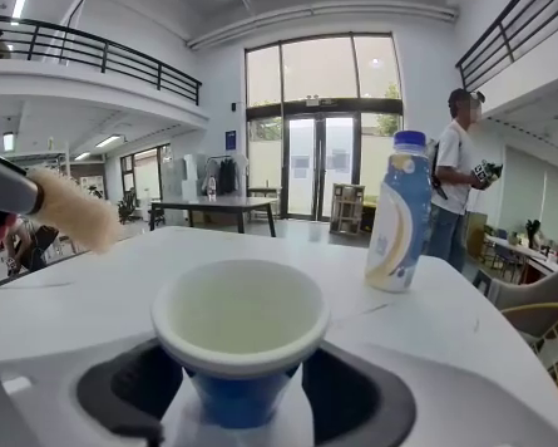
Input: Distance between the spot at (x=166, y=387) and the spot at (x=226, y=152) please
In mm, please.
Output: 4506 mm
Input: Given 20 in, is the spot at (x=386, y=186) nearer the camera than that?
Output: Yep
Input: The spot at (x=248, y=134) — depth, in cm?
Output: 410.4 cm
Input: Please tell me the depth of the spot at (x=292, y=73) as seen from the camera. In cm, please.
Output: 363.8 cm
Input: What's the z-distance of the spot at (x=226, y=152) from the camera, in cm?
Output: 407.7 cm
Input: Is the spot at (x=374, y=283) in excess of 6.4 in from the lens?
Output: Yep
